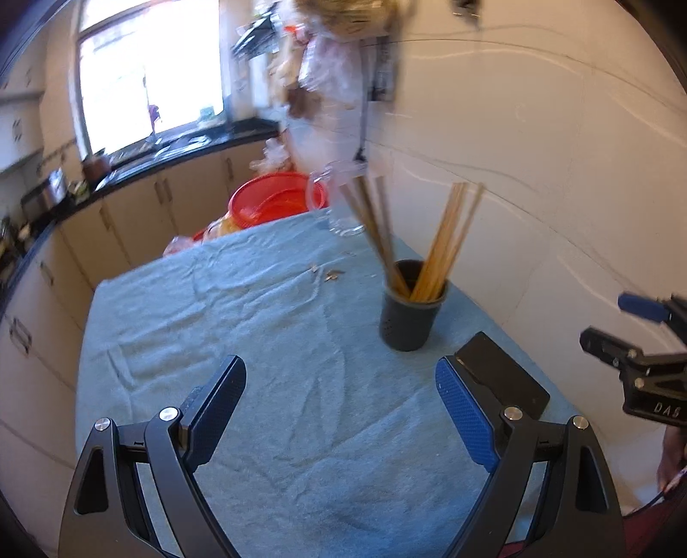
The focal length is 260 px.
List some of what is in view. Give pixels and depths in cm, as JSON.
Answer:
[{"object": "holder", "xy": [412, 316], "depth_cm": 30.2}, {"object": "red basin", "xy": [275, 200], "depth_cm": 98.7}]

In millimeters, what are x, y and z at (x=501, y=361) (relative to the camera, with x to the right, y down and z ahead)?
(233, 109, 322)

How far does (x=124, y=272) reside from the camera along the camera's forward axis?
4.022ft

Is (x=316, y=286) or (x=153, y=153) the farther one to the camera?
(x=153, y=153)

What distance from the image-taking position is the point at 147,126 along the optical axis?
4.074 feet

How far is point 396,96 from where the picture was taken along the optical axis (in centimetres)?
51.4

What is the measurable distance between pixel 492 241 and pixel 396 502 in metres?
0.482

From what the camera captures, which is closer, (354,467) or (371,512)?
(371,512)

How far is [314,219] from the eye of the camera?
619 millimetres

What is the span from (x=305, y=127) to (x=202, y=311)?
0.953 metres

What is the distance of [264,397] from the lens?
29.8 cm

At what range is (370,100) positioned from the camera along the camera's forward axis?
568 millimetres

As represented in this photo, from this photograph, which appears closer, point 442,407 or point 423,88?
point 442,407

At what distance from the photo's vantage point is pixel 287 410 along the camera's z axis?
11.33 inches

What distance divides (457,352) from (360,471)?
8.12 inches

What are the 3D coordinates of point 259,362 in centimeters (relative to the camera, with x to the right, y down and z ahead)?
(-11.1, 10.3, 33.6)

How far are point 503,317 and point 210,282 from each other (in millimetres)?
608

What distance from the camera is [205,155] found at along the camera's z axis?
1.147 metres
